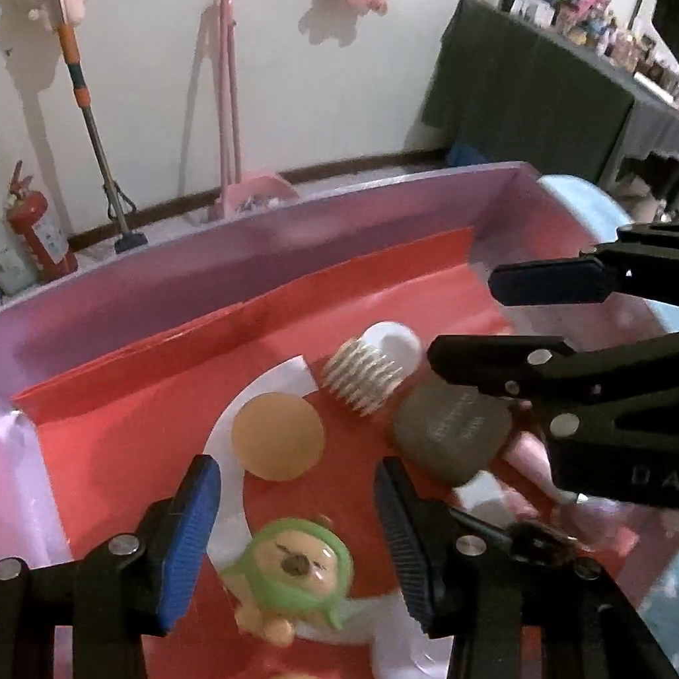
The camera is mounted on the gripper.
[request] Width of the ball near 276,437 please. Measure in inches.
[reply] Close to 1.5in.
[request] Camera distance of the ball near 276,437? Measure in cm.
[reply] I'd estimate 16.3cm.
